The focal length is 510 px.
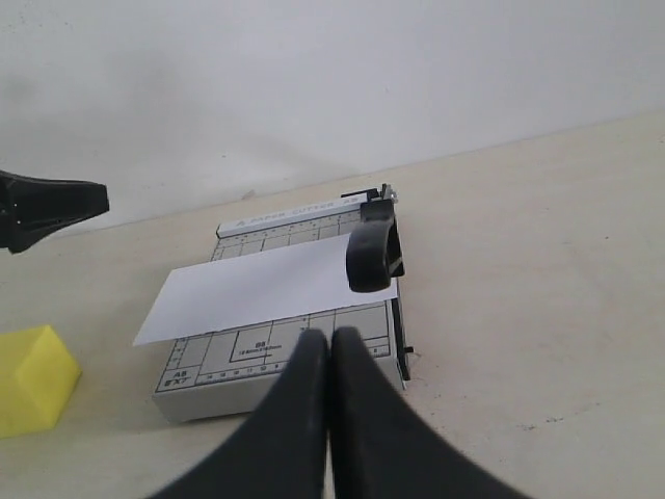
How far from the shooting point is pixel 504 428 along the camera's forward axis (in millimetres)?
315

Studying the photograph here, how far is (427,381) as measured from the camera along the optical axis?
360 millimetres

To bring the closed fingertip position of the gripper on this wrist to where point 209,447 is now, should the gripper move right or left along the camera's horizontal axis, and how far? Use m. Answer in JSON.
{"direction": "left", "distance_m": 0.085}

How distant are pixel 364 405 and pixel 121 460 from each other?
0.356 metres

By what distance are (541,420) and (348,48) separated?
0.425 meters

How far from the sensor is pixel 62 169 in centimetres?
67.6

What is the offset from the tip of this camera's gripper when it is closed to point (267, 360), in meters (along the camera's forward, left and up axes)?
(0.244, 0.045, -0.062)

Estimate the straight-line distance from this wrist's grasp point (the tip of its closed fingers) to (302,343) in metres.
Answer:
0.016

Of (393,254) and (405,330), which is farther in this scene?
(405,330)

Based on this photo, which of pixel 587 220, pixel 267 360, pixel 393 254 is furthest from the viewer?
pixel 587 220

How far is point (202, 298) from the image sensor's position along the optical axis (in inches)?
17.72

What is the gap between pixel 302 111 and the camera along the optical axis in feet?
2.029

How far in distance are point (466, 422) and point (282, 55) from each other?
43.3 centimetres

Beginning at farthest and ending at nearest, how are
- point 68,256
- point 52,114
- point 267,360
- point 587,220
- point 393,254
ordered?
point 68,256 > point 52,114 > point 587,220 > point 267,360 > point 393,254

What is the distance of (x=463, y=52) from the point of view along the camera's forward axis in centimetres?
57.2

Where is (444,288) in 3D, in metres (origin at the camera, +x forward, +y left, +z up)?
(0.437, -0.096, -0.052)

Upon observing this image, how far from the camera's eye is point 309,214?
0.522 metres

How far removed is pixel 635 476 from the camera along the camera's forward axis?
27.2 centimetres

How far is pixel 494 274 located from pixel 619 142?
254mm

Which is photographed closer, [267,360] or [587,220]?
[267,360]

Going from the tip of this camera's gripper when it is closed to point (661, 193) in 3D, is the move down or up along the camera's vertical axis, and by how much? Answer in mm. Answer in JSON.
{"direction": "up", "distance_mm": 62}

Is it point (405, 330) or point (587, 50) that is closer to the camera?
point (405, 330)

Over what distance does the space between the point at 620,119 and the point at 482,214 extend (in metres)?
0.237

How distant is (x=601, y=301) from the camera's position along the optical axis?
380 millimetres

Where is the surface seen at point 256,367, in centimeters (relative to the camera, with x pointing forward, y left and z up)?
(36.1, 5.3, -9.9)

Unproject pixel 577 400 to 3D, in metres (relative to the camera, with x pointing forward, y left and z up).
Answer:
(0.318, -0.151, -0.107)

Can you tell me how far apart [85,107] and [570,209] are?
1.831ft
